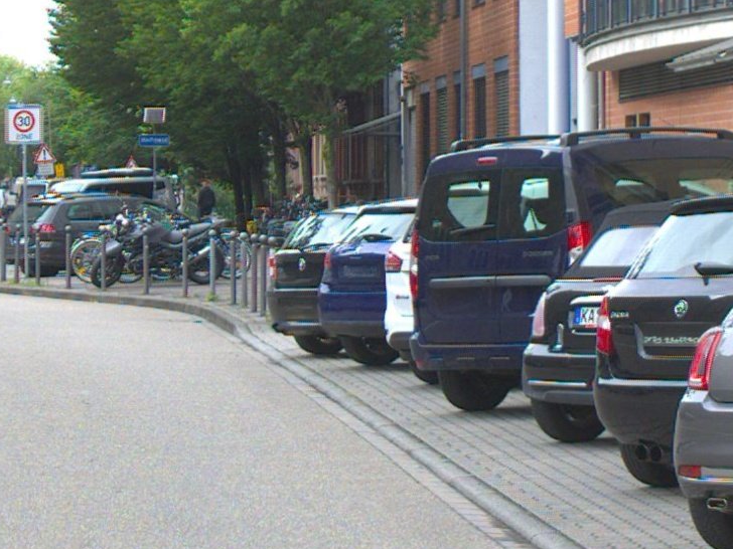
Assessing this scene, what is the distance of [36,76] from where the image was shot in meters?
58.9

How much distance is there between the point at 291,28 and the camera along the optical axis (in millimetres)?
67446

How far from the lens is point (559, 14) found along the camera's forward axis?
67184mm

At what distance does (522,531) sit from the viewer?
647 inches

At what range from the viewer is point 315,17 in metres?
68.0

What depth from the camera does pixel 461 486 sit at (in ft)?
61.6

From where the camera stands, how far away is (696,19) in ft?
151

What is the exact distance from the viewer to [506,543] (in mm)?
15767
